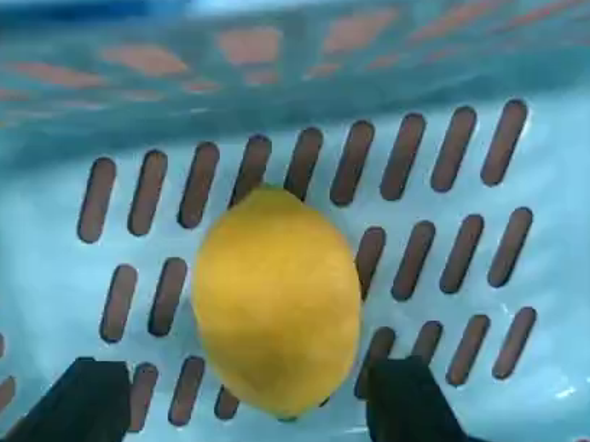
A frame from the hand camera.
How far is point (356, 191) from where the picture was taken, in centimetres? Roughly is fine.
~24 centimetres.
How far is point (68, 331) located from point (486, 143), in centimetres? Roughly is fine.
~20 centimetres.
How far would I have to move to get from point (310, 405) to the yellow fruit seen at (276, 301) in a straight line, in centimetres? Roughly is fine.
~5 centimetres.
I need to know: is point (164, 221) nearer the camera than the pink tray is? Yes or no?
I can't answer that: there isn't a pink tray in the photo.
